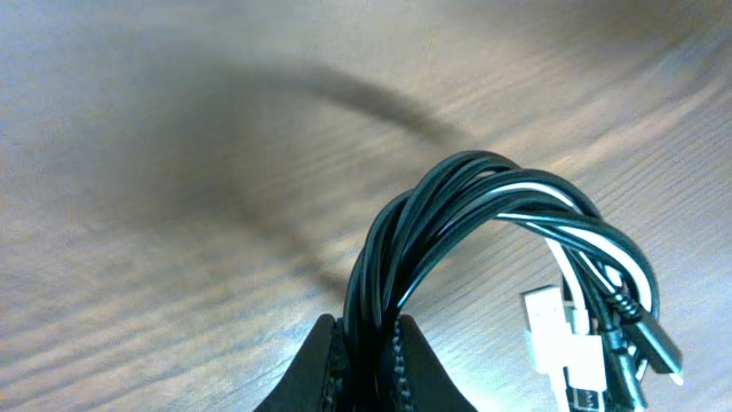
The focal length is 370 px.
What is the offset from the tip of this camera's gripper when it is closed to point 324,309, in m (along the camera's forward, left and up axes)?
(0.104, 0.023, -0.022)

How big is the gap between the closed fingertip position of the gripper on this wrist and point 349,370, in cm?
2.8

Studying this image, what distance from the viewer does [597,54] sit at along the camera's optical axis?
255 mm

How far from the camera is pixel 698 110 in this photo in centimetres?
26.4

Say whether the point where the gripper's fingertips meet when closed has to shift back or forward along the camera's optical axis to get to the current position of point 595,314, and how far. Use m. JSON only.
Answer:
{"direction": "forward", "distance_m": 0.019}

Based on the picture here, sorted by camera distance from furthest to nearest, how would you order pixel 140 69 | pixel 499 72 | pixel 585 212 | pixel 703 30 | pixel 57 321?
1. pixel 703 30
2. pixel 499 72
3. pixel 140 69
4. pixel 57 321
5. pixel 585 212

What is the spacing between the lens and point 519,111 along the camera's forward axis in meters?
0.237

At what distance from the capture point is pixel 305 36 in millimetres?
219

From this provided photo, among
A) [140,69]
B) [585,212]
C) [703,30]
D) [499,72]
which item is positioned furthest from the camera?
[703,30]

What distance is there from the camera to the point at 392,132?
0.220 metres

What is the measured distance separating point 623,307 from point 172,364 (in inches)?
7.67

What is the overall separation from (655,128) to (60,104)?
0.364 metres

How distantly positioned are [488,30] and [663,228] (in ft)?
0.576

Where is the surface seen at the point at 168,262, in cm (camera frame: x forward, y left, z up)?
(18.9, 10.2, -2.9)

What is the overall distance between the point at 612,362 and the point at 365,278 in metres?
0.082

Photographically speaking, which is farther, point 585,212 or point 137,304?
point 137,304

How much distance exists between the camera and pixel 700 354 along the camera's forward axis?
0.236 m

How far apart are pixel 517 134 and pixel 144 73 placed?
0.722ft

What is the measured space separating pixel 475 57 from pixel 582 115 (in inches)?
3.24

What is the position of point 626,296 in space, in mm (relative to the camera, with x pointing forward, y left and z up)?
(112, -78, -28)

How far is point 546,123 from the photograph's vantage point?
9.44 inches

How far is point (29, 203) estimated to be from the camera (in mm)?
181

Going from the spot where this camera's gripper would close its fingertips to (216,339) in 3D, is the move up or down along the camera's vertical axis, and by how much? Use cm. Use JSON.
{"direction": "down", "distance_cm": 3.4}

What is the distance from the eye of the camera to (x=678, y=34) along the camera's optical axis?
270 millimetres

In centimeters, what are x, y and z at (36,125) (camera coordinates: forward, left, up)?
(18.6, 16.9, 4.1)

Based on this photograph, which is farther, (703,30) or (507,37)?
(703,30)
